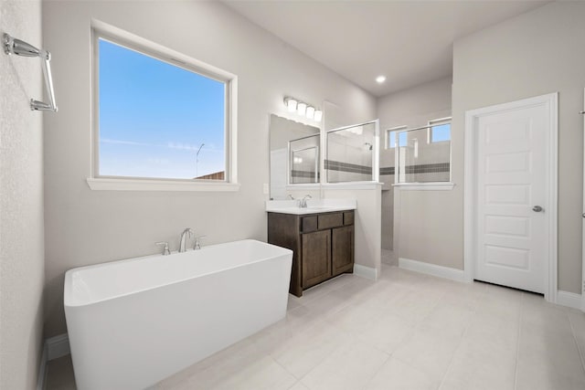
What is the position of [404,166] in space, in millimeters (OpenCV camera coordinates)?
(1628, -412, 3631)

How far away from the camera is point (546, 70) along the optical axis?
2525 mm

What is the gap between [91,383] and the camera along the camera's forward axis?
1234mm

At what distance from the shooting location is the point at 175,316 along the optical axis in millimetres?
1454

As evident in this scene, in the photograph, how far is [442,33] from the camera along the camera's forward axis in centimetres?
302

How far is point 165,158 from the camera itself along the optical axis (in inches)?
92.3

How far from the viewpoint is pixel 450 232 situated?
124 inches

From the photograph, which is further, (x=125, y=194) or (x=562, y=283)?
(x=562, y=283)

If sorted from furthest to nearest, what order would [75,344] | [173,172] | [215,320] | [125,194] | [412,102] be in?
1. [412,102]
2. [173,172]
3. [125,194]
4. [215,320]
5. [75,344]

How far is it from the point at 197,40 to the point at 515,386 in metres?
3.48

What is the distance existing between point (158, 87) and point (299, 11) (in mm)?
1664

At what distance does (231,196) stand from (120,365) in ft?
5.22

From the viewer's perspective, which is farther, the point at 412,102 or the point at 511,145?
the point at 412,102

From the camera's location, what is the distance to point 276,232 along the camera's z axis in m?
2.79

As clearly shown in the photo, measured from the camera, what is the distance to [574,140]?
2363 mm

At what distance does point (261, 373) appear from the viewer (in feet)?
4.99

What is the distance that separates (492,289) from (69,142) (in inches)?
165

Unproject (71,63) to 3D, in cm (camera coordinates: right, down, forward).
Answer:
(-153, -91, 173)

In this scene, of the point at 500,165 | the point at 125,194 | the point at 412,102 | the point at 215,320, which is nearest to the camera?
the point at 215,320

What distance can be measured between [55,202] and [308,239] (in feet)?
6.73

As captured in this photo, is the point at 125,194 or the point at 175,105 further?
the point at 175,105

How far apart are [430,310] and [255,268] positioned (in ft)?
5.53

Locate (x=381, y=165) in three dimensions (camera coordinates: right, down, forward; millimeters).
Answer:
(1705, -559, 4777)
